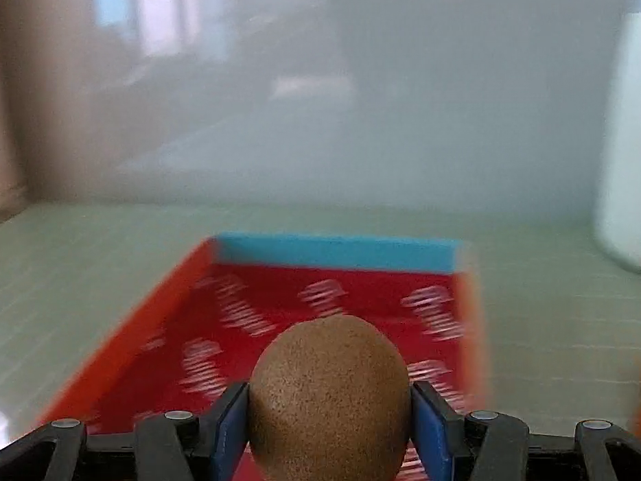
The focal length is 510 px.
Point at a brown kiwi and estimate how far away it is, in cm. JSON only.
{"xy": [329, 400], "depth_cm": 11.8}
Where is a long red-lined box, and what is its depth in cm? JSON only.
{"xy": [200, 332], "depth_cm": 30.8}
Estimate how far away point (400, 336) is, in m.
0.310
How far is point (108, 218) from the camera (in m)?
0.528
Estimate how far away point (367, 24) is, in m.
0.445
